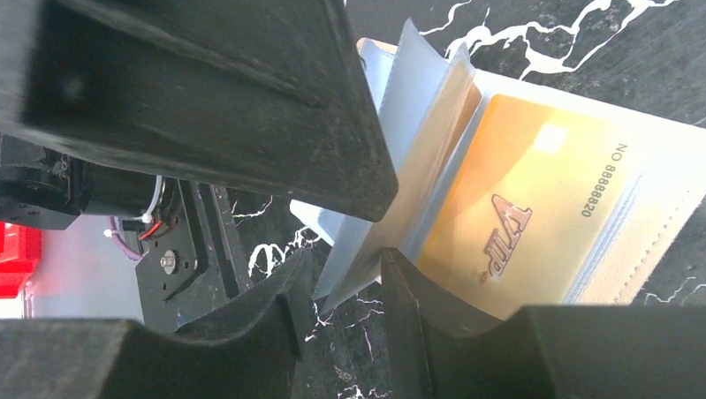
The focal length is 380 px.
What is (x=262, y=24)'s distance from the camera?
7.3 cm

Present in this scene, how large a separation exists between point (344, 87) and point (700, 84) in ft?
0.371

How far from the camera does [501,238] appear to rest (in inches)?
5.52

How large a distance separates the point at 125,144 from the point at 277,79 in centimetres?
3.1

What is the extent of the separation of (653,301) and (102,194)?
33.0 cm

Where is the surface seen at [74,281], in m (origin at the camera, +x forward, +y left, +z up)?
(0.481, 0.356, -0.104)

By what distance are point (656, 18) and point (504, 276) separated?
9.9 centimetres

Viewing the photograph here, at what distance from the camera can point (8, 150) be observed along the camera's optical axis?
22.7 centimetres

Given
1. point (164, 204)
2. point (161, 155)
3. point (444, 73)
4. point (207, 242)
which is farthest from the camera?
point (164, 204)

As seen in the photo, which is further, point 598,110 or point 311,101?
point 598,110

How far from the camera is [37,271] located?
602 millimetres

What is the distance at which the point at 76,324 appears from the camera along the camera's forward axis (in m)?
0.033

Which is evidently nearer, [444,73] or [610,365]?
[610,365]

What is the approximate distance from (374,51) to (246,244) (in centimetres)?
14.7

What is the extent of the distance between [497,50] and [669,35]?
0.183ft

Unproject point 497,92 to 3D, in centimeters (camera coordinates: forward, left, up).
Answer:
(15.2, -5.7, 4.3)

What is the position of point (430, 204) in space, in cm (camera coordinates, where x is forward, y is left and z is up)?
(16.0, -3.2, -0.2)

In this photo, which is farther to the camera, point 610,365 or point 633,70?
point 633,70

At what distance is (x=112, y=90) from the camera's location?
66mm

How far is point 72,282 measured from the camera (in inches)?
19.21

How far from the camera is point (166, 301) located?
0.318 m

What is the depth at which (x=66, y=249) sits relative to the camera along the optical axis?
0.513 m

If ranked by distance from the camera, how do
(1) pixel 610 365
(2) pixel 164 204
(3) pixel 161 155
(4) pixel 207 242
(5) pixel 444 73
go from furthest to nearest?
1. (2) pixel 164 204
2. (4) pixel 207 242
3. (5) pixel 444 73
4. (3) pixel 161 155
5. (1) pixel 610 365
